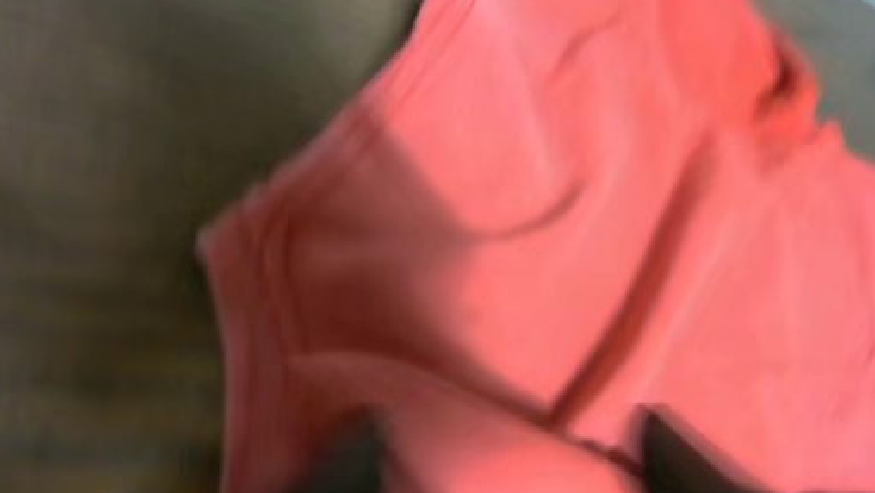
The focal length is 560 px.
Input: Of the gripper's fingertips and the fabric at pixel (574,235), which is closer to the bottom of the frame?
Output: the gripper's fingertips
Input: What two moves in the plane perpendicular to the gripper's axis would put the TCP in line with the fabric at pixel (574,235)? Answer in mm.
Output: right: 25 mm / down: 26 mm
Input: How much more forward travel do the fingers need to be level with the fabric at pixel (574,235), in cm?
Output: approx. 12.9 cm
